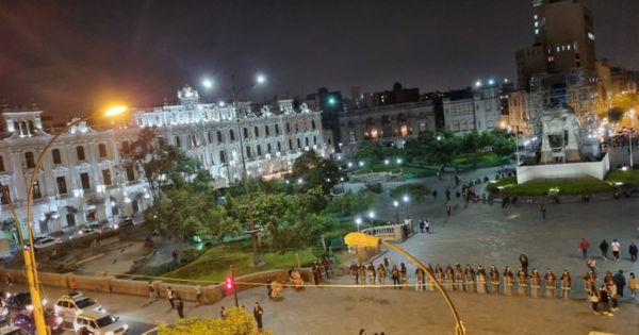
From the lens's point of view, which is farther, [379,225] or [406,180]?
[406,180]

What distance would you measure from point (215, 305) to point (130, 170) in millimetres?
39756

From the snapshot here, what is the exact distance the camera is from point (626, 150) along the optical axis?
222 ft

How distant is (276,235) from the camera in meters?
33.8

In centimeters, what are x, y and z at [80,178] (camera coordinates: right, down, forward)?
(-2543, 113, 5466)

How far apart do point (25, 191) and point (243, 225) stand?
23984mm

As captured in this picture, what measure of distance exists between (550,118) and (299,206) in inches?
1140

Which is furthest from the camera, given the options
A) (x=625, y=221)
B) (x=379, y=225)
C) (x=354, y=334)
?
(x=379, y=225)

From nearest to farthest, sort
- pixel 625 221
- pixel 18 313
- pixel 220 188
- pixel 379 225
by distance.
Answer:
pixel 18 313 → pixel 625 221 → pixel 379 225 → pixel 220 188

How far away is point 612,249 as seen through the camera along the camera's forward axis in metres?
25.7

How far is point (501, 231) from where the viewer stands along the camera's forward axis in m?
34.4

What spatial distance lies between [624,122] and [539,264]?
65.3m

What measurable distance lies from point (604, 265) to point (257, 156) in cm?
5993

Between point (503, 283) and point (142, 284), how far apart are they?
59.3 feet

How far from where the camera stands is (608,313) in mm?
18797

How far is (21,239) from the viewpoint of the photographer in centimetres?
1483

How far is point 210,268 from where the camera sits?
34.5 m

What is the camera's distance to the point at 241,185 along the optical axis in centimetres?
5228

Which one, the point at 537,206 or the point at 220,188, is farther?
the point at 220,188

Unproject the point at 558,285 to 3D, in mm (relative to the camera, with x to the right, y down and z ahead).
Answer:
(10621, 5251, 22828)

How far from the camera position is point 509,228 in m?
35.2

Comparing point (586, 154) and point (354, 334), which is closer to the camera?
point (354, 334)

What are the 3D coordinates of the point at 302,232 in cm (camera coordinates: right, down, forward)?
(-108, 425, 3366)
